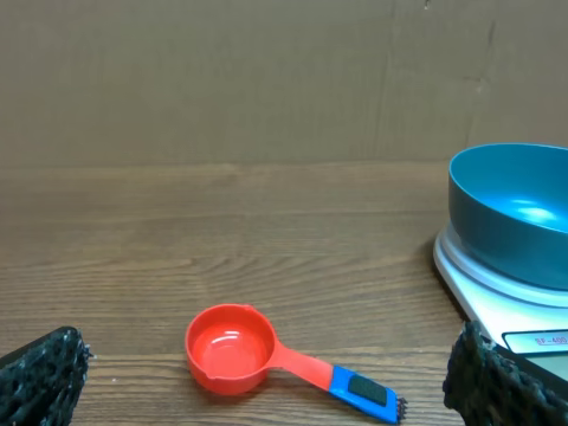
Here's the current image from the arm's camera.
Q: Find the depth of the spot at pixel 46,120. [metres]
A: 0.572 meters.
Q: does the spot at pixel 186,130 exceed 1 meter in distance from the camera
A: Nope.
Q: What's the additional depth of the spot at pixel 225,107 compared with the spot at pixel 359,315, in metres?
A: 0.243 meters.
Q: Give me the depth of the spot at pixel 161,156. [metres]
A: 0.606 meters.
